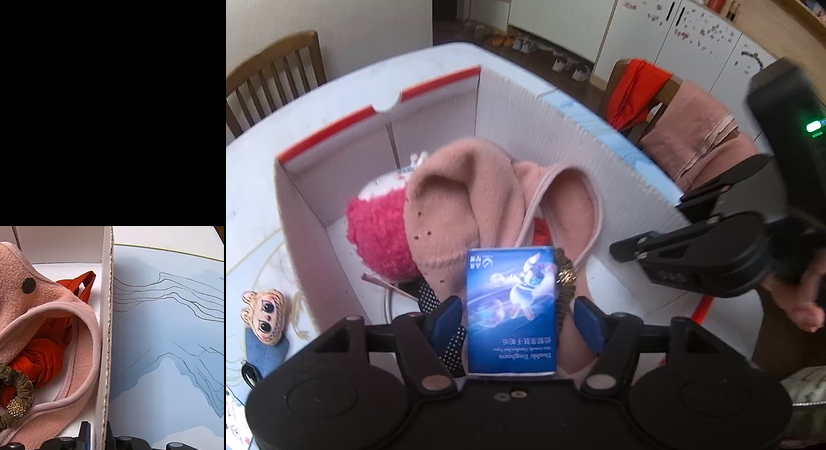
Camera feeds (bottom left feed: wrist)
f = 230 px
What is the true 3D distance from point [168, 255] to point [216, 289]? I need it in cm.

7.7 centimetres

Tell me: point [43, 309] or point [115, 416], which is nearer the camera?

Point [43, 309]

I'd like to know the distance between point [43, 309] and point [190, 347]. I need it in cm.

14.5 centimetres

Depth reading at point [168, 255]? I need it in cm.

29.2 centimetres

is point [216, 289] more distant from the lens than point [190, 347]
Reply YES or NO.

YES

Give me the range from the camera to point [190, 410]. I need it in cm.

19.8 centimetres

